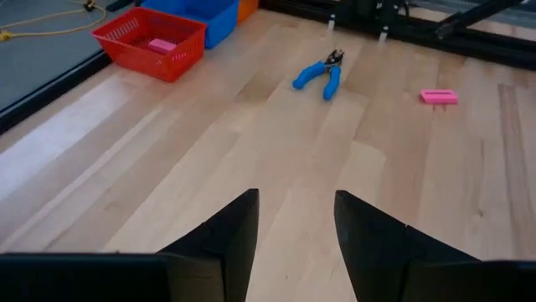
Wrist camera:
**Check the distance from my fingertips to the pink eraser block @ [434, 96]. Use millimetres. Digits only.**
410

